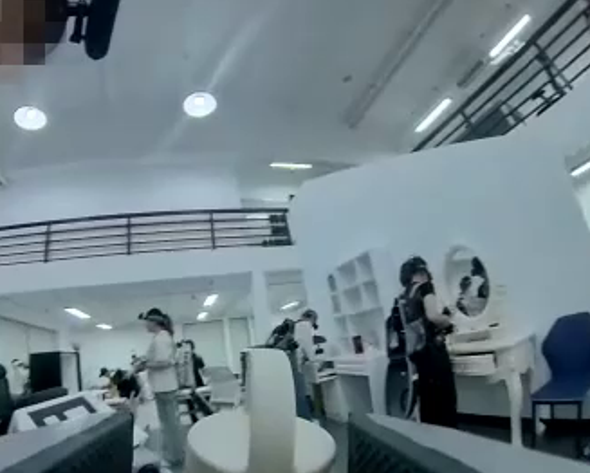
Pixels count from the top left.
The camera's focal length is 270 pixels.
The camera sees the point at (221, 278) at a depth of 4.57 meters.
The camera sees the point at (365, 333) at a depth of 3.12 meters.
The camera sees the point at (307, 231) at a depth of 4.57 meters.
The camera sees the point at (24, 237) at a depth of 3.38 meters.
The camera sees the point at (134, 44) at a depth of 3.64 meters.
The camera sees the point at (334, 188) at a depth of 3.98 meters.
